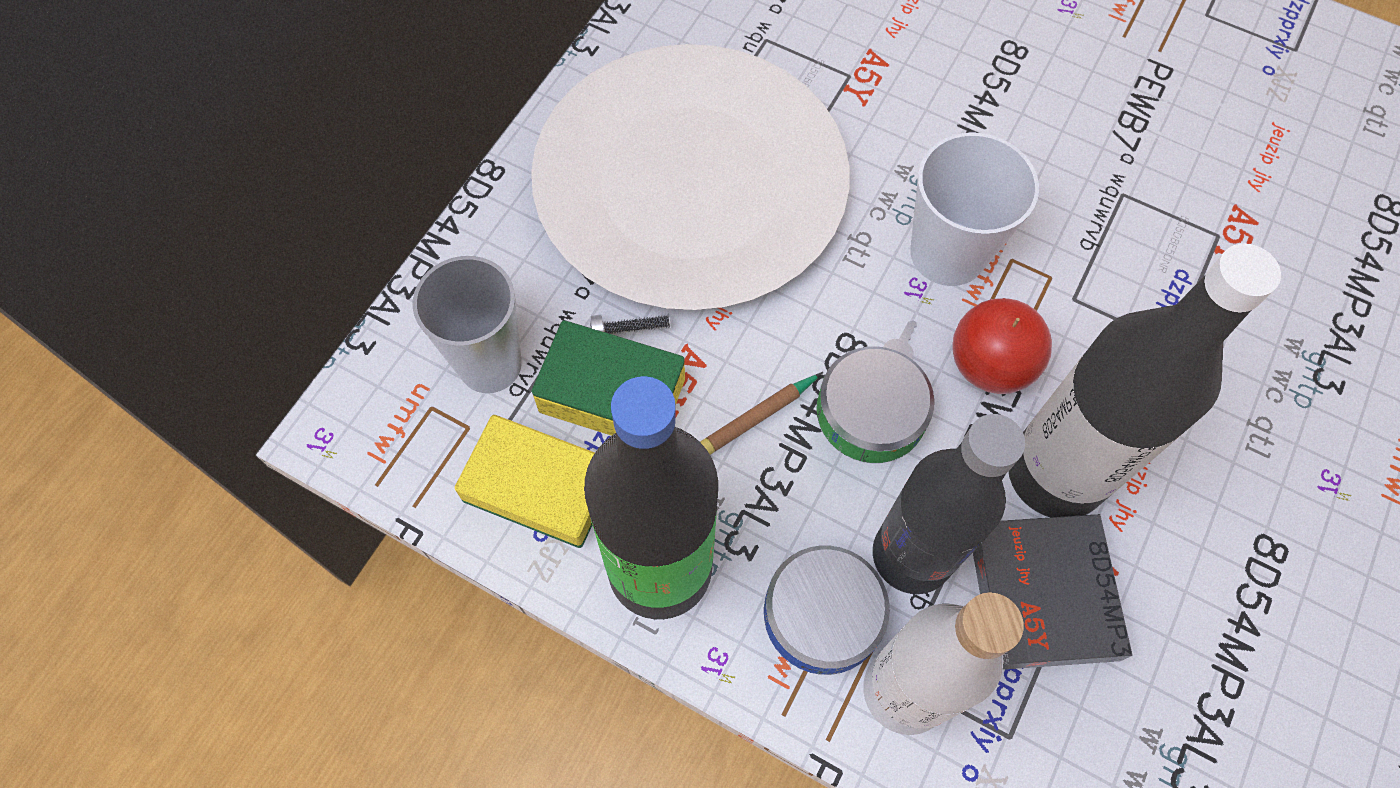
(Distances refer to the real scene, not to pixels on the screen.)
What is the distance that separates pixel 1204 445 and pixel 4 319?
1728 mm

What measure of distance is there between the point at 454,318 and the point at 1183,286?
0.585 meters

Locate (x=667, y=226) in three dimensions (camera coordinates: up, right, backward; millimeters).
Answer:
(139, -27, -884)

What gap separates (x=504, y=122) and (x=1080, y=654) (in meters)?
0.910

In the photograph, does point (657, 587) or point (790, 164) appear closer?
point (657, 587)

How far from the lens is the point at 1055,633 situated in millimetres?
732

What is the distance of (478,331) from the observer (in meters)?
0.831

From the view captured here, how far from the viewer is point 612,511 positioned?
0.575 metres

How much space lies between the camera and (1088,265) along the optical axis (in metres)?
0.877

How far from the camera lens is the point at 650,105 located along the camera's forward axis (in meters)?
0.930

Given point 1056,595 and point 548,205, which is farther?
point 548,205

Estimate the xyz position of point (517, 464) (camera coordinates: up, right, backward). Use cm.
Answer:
(-5.1, -13.2, -77.1)

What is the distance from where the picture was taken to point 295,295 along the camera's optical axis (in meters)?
1.065

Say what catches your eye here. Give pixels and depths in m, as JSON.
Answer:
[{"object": "marker", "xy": [757, 414], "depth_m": 0.808}, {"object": "bottle", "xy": [948, 507], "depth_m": 0.621}]

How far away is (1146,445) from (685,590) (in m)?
0.302

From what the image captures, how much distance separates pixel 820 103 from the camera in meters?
0.915

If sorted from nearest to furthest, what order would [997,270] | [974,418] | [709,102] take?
[974,418] → [997,270] → [709,102]

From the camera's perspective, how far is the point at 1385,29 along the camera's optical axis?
0.980m
